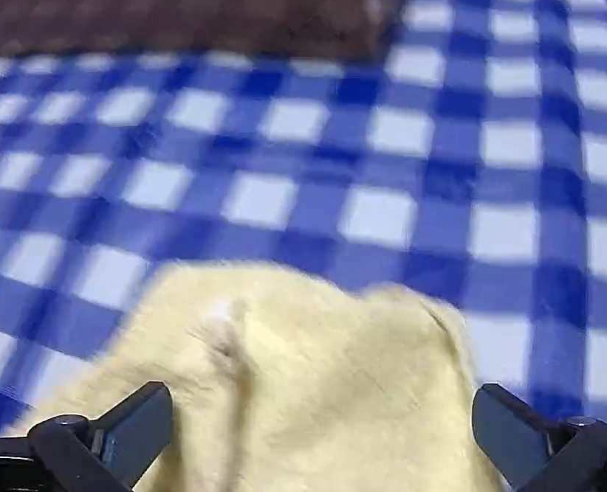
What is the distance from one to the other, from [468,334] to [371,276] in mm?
47

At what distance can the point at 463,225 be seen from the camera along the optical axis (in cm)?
23.2

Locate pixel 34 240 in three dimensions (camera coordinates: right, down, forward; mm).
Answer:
(-140, -3, 264)

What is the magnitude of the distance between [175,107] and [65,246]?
0.103 metres

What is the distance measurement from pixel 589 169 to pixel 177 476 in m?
0.223

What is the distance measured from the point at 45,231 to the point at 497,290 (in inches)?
8.69

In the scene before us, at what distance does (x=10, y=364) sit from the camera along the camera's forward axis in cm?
22.4

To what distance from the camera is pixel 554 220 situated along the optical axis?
0.741 feet

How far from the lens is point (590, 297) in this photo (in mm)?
203

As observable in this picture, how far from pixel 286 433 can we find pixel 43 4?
13.21 inches

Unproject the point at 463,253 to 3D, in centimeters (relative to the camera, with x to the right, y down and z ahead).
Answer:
(6.7, 0.3, 22.4)

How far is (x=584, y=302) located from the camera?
0.663ft

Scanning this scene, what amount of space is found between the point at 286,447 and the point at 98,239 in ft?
0.496

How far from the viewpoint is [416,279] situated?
22.0 cm

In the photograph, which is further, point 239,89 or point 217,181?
point 239,89

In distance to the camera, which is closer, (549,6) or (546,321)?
(546,321)

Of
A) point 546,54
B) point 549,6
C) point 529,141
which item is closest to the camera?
point 529,141

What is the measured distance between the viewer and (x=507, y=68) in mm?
287

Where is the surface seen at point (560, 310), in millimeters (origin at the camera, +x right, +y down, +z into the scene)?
(102, 25, 202)

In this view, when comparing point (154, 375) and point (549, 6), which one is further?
point (549, 6)

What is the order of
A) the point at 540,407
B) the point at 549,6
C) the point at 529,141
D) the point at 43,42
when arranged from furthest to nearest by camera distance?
the point at 43,42 > the point at 549,6 > the point at 529,141 > the point at 540,407

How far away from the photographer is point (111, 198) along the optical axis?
27.1cm

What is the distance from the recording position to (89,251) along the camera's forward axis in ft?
0.834
